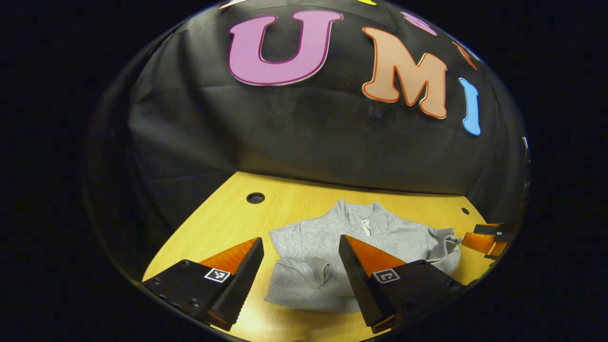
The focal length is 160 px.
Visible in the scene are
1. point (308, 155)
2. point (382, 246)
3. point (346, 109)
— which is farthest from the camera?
point (308, 155)

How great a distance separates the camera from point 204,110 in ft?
1.131

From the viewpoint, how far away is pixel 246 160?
1.453 feet

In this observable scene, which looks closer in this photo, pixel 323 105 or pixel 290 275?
pixel 290 275

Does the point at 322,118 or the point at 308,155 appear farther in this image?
the point at 308,155

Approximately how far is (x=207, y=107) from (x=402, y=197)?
67.5cm

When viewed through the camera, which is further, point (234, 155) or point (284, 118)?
point (234, 155)

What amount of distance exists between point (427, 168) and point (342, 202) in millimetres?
291

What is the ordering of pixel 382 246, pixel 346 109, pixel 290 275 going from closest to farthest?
pixel 290 275 < pixel 382 246 < pixel 346 109

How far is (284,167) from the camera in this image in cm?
43.2

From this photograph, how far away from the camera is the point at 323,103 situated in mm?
307

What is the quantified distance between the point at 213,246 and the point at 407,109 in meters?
0.537

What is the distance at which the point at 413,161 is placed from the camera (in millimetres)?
346

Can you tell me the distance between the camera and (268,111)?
339 mm

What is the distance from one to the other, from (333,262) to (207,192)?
47.3 centimetres

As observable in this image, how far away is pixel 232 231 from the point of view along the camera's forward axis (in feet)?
0.870

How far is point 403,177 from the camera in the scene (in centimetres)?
38.1

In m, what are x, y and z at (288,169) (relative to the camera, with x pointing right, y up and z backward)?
(-0.046, 0.019, -0.434)

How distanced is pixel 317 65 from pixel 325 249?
42.3cm

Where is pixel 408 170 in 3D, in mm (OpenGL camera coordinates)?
(303, 14, -365)

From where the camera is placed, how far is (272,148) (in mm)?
402

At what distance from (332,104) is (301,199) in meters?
0.275

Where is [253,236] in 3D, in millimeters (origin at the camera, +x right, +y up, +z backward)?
(-99, -137, -263)
